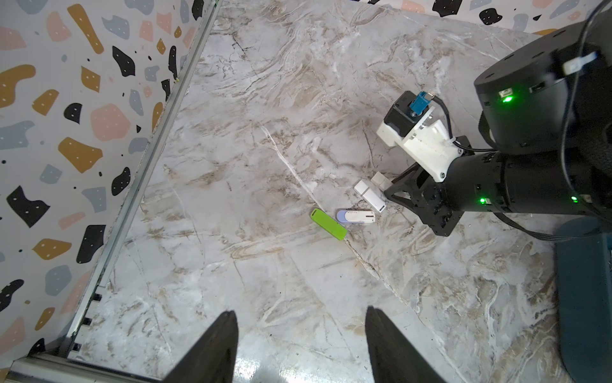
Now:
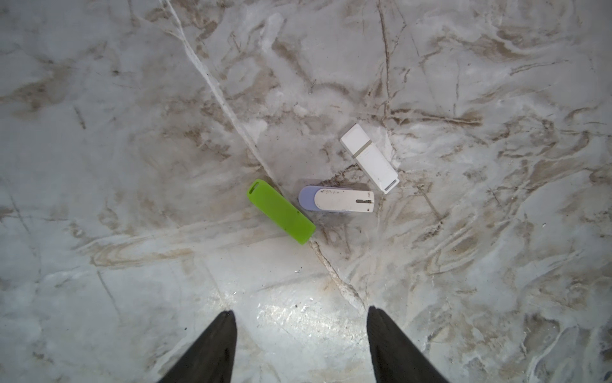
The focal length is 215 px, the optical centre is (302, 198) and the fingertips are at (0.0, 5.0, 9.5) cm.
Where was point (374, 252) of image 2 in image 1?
[379, 244]
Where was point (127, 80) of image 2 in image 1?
[251, 168]
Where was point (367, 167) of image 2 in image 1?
[369, 200]
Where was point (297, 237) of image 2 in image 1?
[338, 237]
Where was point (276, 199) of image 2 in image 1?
[325, 217]
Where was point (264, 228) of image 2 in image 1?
[319, 234]
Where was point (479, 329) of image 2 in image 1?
[448, 287]
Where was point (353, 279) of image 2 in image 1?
[370, 260]
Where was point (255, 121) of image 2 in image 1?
[311, 182]
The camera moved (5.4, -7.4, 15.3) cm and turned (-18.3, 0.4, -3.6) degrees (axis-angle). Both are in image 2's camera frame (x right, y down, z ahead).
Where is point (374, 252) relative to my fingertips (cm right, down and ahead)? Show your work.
In image 1: (379, 244)
Lens distortion: small
With the camera's turn undone = (379, 244) rotated by (18.3, -0.4, 3.6) degrees = (375, 179)
Parallax in y = 179 - 252 = -73 px
Pixels from centre = 179 - 198 = -19 px
Depth = (focal length * move down - pixels from centre * move ahead) / parallax = (215 * (-7.4) - (-19) * 15.3) / (-73) = (-1591 - (-290.7)) / (-73) = -1300.3 / (-73) = 17.8 cm
Right of the camera: about 5.9 cm
Down from the camera: about 4.2 cm
Offset = (right, down, depth) - fingertips = (5.9, 4.2, 17.8) - (0.0, 5.0, 9.5) = (5.9, -0.8, 8.3) cm
Between the fingers? no
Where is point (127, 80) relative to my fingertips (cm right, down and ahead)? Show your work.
In image 1: (251, 168)
Lens distortion: small
With the camera's turn undone = (251, 168) rotated by (18.3, -0.4, 3.6) degrees = (248, 88)
Parallax in x = 248 - 127 = 121 px
Pixels from centre = 248 - 302 = -54 px
Depth = (focal length * move right - pixels from centre * move ahead) / parallax = (215 * 5.4 - (-54) * 15.3) / 121 = (1161 - (-826.2)) / 121 = 1987.2 / 121 = 16.4 cm
Right of the camera: about -13.3 cm
Down from the camera: about -8.5 cm
Offset = (right, down, depth) - fingertips = (-13.3, -8.5, 16.4) - (0.0, 5.0, 9.5) = (-13.3, -13.5, 6.9) cm
Between the fingers? no
